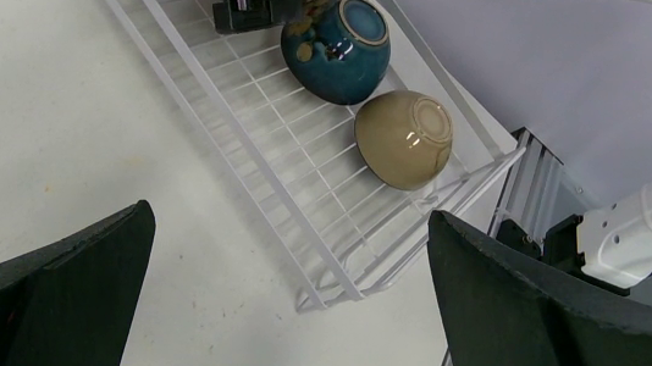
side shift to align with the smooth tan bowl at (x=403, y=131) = right: 10cm
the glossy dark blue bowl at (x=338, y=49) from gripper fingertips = 34cm
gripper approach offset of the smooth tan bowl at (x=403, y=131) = 24cm
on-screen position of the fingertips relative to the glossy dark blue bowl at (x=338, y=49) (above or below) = below
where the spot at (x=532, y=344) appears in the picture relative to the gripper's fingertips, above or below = below
